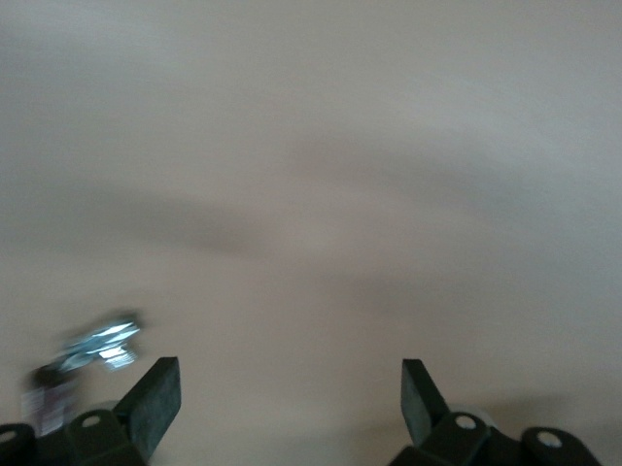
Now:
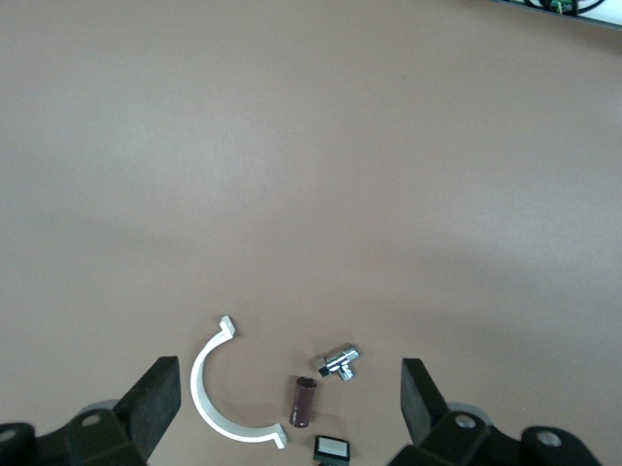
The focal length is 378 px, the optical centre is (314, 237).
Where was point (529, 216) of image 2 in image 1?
[448, 69]
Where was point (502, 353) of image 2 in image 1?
[387, 317]
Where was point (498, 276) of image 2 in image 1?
[383, 188]
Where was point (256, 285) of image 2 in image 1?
out of view
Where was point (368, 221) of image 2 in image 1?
[123, 74]
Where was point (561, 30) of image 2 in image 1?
out of view
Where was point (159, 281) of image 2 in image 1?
out of view
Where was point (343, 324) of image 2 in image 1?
[107, 277]
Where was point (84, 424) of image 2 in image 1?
on the gripper
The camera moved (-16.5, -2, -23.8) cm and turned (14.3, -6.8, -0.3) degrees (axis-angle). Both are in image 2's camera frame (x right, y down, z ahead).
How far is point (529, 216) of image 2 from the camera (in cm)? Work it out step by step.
Match in image 1: (448, 69)
Lens distortion: small
Corrected for the turn = (448, 69) rotated by (-14.3, 6.8, 0.3) degrees = (489, 168)
Parallax in y = 168 - 216 = -48 px
Pixels from centre = 168 - 237 = -69 px
Depth = (focal length × move down - pixels from centre × move ahead) / parallax = (378 × (-2) - (-69) × (-23.8)) / (-48) = (-756 - 1642.2) / (-48) = -2398.2 / (-48) = 50.0 cm
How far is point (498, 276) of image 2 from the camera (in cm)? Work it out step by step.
Match in image 1: (383, 188)
Lens distortion: small
Corrected for the turn = (383, 188) rotated by (-14.3, 6.8, 0.3) degrees = (431, 283)
Parallax in x = 431 - 498 = -67 px
Pixels from centre = 431 - 314 = 117 px
Depth = (focal length × move right - pixels from centre × move ahead) / parallax = (378 × (-16.5) - 117 × (-23.8)) / (-67) = (-6237 - (-2784.6)) / (-67) = -3452.4 / (-67) = 51.5 cm
